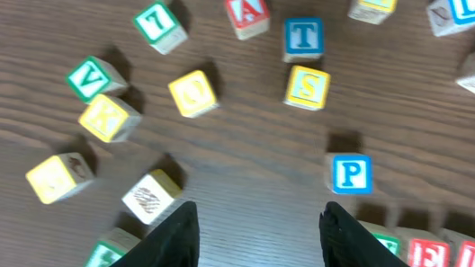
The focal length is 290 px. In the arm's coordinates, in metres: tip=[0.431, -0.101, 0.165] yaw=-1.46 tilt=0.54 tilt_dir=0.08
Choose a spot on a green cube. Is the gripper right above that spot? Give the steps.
Green cube: pixel (94, 78)
Spot straight below the gripper: (253, 168)
Gap right in the image: about -0.131 m
Gap up in the image: about 0.075 m
Image right, in the arm's axes = (cos(yaw), sin(yaw)) = (cos(-1.46), sin(-1.46)) = (0.111, -0.994)
Image up, in the arm's axes = (-sin(yaw), cos(yaw)) = (0.994, 0.111)
Move = gap right * image right + gap up * image up = -0.131 * (0.111, -0.994) + 0.075 * (0.994, 0.111) = (0.060, 0.139) m
Goal = tip + move = (0.431, -0.101) + (0.060, 0.139) = (0.491, 0.038) m
Distance to move = sqrt(0.060^2 + 0.139^2) = 0.151 m
Lined up (within 0.02 m)? 0.151 >= 0.02, so no
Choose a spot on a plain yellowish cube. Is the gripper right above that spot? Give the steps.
Plain yellowish cube: pixel (62, 174)
Spot straight below the gripper: (253, 168)
Gap right in the image: about -0.154 m
Gap up in the image: about -0.004 m
Image right, in the arm's axes = (cos(yaw), sin(yaw)) = (cos(-1.46), sin(-1.46)) = (0.111, -0.994)
Image up, in the arm's axes = (-sin(yaw), cos(yaw)) = (0.994, 0.111)
Move = gap right * image right + gap up * image up = -0.154 * (0.111, -0.994) + (-0.004) * (0.994, 0.111) = (-0.021, 0.153) m
Goal = tip + move = (0.431, -0.101) + (-0.021, 0.153) = (0.410, 0.052) m
Distance to move = sqrt((-0.021)^2 + 0.153^2) = 0.154 m
Lined up (within 0.02 m)? 0.154 >= 0.02, so no
